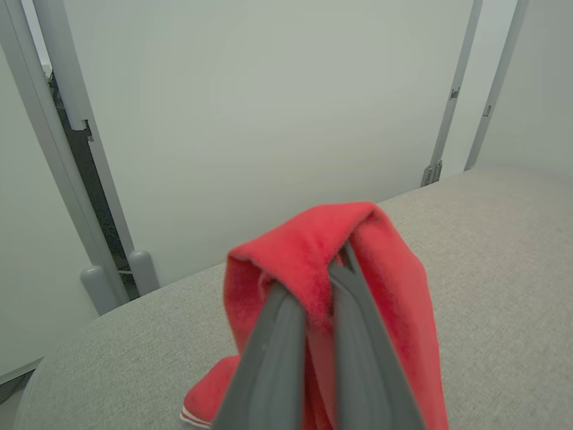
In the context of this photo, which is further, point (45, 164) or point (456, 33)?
point (456, 33)

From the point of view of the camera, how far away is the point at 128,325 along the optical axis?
34.9 centimetres

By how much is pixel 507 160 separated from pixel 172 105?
0.928 m

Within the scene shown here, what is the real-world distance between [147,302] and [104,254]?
22.9 cm

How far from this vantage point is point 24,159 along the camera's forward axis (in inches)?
16.76

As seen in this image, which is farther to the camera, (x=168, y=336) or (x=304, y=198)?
(x=304, y=198)

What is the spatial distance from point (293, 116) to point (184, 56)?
236mm

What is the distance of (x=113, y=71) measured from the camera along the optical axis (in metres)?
0.430

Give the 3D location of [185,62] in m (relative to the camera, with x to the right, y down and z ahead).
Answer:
(-0.159, -0.240, 0.470)

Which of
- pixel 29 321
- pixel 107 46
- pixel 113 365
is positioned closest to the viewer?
pixel 113 365

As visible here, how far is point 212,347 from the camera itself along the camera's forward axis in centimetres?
30.2

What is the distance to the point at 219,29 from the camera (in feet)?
1.549

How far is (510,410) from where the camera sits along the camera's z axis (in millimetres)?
218

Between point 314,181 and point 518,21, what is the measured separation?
2.310ft

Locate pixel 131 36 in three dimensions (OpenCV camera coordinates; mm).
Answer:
(-217, -249, 421)

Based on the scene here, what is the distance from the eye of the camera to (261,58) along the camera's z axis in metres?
0.526

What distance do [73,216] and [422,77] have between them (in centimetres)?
87.9

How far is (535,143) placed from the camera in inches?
28.87

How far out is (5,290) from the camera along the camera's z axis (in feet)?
1.587

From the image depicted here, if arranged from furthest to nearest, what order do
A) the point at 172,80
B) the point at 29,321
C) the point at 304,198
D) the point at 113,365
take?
the point at 304,198 > the point at 29,321 > the point at 172,80 > the point at 113,365

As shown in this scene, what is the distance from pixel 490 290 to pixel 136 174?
0.557 m

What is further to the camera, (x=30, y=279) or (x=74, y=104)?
(x=30, y=279)

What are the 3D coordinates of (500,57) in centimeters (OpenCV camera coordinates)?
(61.6, -45.8, 75.0)
